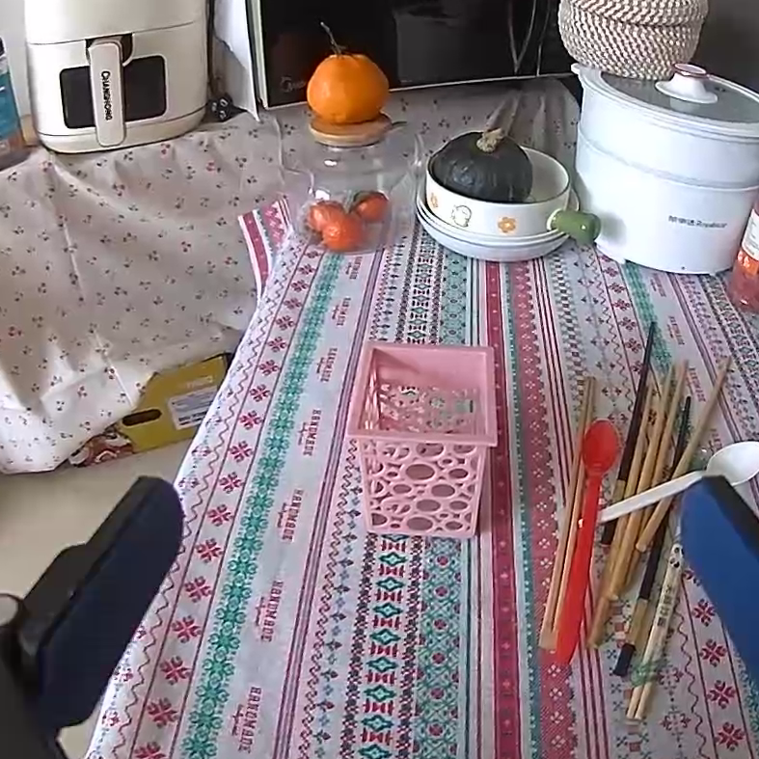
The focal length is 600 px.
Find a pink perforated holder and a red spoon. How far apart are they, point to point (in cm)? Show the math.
Pink perforated holder: pixel (425, 406), depth ≈ 36.9 cm
Red spoon: pixel (597, 454), depth ≈ 39.8 cm
Difference across the image ≈ 12.7 cm
Depth difference = 39.8 − 36.9 = 2.9 cm
Straight-line distance = √(difference across the image² + depth difference²) = √(12.7² + 2.9²) = 13.0 cm
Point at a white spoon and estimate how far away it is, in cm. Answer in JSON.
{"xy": [746, 454], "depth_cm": 38.3}
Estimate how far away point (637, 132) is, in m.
0.509
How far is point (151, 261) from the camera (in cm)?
69.7
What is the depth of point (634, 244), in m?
0.574
